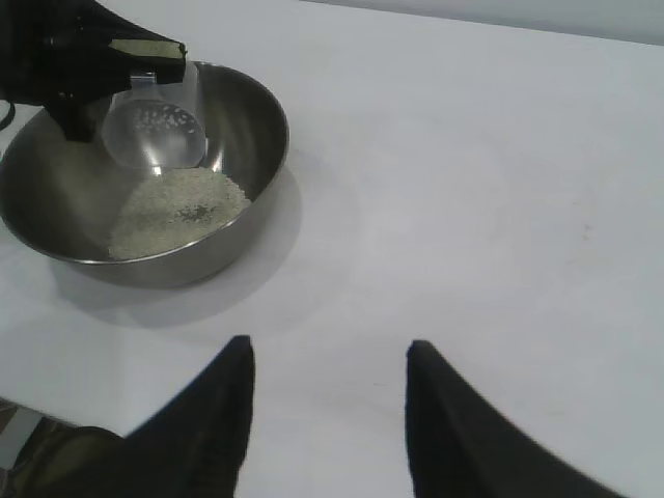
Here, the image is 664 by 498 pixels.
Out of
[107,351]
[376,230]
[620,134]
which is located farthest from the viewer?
[620,134]

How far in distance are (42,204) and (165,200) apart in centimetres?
8.4

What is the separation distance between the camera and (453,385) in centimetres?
9.9

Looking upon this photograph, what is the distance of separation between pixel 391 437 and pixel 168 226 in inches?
8.60

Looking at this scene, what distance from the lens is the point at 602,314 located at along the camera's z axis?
346 mm

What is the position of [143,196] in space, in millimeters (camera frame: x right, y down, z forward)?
(-147, -32, 409)

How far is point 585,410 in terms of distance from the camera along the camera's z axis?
12.10 inches

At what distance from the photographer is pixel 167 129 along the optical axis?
1.382 ft

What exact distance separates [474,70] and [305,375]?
0.35m

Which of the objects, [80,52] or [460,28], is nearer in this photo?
[80,52]

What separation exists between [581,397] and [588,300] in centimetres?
7.0

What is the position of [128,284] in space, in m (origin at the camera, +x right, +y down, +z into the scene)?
(-0.130, 0.029, 0.335)

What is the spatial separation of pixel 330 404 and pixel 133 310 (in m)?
0.15

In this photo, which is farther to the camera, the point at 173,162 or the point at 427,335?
the point at 173,162

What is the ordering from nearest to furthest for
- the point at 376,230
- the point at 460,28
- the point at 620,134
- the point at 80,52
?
the point at 80,52, the point at 376,230, the point at 620,134, the point at 460,28

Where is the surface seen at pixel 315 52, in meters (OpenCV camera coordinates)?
(-0.020, -0.190, 0.547)

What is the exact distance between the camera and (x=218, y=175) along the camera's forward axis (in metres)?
0.42

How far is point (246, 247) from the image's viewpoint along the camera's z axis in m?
0.36

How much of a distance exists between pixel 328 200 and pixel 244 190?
65mm

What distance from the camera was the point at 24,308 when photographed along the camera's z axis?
0.36 m

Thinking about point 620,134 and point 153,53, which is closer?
point 153,53

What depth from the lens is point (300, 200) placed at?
16.47 inches

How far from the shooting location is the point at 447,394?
0.10m
